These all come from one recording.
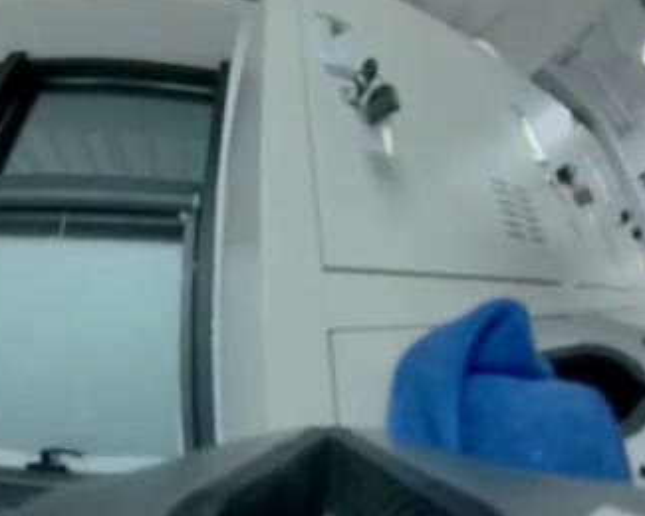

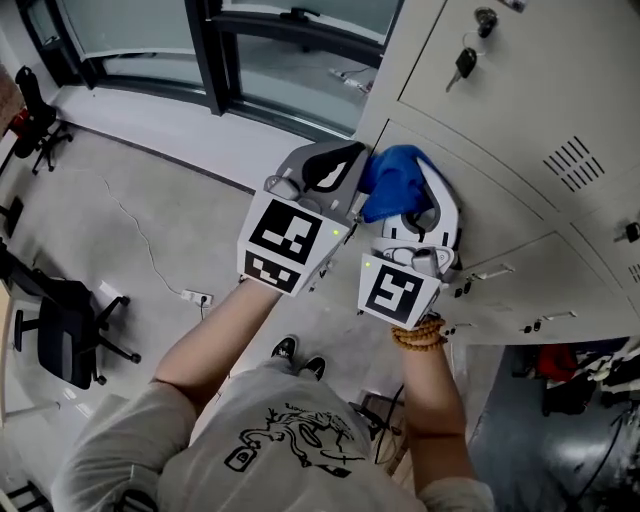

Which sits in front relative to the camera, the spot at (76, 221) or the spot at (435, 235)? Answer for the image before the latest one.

The spot at (435, 235)

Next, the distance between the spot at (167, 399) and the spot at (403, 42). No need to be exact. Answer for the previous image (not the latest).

About 90 cm

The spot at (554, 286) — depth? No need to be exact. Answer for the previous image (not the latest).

About 24 cm

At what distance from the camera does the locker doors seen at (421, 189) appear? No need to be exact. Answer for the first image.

About 21 cm

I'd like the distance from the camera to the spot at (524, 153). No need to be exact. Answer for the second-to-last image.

About 32 cm

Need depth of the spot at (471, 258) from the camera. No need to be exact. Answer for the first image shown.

About 20 cm

